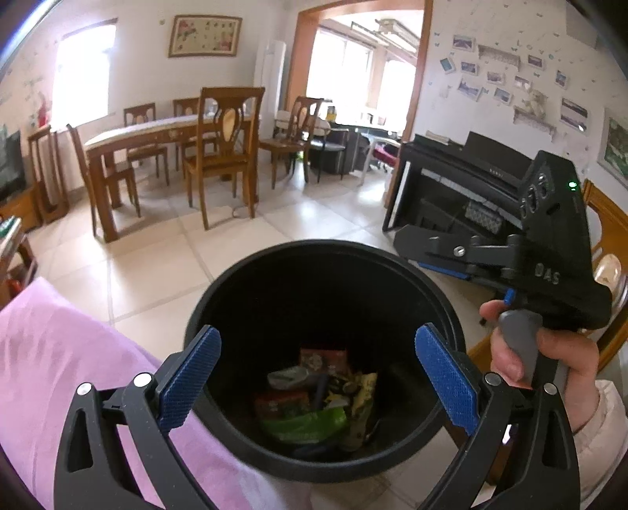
Who's farther from the camera here, the surface at (227,69) or the surface at (371,168)? Answer in a sentence.
Answer:
As for the surface at (227,69) and the surface at (371,168), the farther away is the surface at (371,168).
From this vantage point, how far off is the surface at (402,209) (m)? Answer in a sentence.
Answer:
The photo places the surface at (402,209) at a depth of 1.79 m.
Please report the distance between the lens and the surface at (380,93). I need it in m. Answer in a sentence.
Answer:
The distance from the camera to the surface at (380,93) is 3.58 m.
What depth does the camera see the surface at (439,253) at (m)? Answer in a sentence.
Answer:
Along the camera's viewing axis, the surface at (439,253) is 0.10 m out.
How far from the camera would you say the surface at (241,213) is (m)? Answer in a sentence.
Answer:
From the lens, the surface at (241,213) is about 1.81 m away.
Give the depth of the surface at (117,209) relative to the camera. I need it in m. Answer in a sentence.
Answer:
The surface at (117,209) appears at a camera distance of 1.69 m.
How far are the surface at (380,93) and the surface at (371,168) from each other (m)? Answer in a sentence.
Answer:
The estimated distance from the surface at (371,168) to the surface at (380,93) is 1.74 m.
